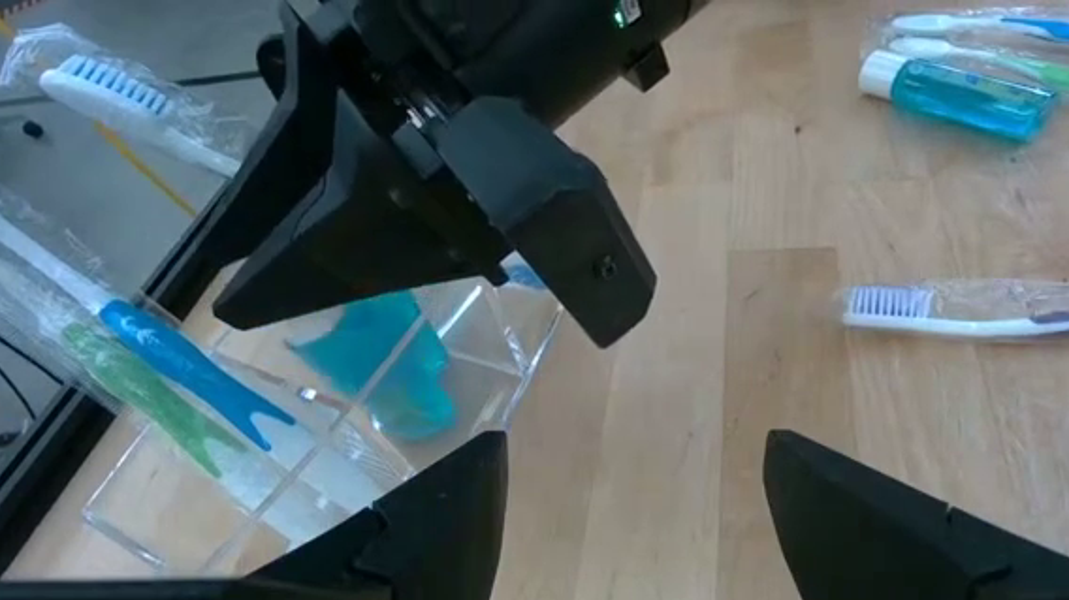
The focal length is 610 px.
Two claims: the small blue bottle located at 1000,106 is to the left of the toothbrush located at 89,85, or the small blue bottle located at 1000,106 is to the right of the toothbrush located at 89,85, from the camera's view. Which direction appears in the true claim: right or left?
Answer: Right
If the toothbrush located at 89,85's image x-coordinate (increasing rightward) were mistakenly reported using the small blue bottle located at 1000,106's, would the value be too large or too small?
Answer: Too large
